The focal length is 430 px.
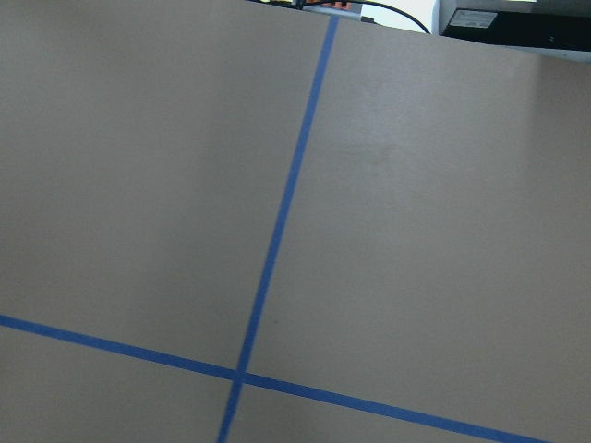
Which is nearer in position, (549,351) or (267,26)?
(549,351)

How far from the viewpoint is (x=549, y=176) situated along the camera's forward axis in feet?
1.466

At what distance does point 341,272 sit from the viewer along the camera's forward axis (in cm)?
42.7

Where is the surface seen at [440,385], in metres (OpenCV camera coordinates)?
(0.139, 0.159, 0.408)

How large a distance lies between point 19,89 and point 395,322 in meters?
0.467

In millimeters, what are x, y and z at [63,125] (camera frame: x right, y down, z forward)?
(-247, -100, 452)

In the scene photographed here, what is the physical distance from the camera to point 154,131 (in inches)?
17.80

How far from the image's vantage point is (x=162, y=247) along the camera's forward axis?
1.409 ft

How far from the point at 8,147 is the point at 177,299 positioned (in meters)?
0.244

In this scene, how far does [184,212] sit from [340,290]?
177mm

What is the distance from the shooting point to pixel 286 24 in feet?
1.566

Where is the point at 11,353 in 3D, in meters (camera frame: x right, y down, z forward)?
(-0.274, 0.128, 0.409)

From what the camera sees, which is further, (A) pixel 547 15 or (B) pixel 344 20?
(A) pixel 547 15

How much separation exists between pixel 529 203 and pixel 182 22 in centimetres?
42.4

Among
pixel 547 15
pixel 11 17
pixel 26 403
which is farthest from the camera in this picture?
pixel 547 15

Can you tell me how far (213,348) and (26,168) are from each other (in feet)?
0.889

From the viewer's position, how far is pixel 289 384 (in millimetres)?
407

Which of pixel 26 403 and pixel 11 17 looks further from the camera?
pixel 11 17

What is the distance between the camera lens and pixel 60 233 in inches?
16.97

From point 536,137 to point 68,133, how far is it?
1.633 ft

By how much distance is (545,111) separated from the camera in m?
0.460

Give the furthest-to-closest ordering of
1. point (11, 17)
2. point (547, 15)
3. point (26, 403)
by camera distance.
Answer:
point (547, 15) > point (11, 17) > point (26, 403)

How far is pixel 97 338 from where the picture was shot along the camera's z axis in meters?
0.412
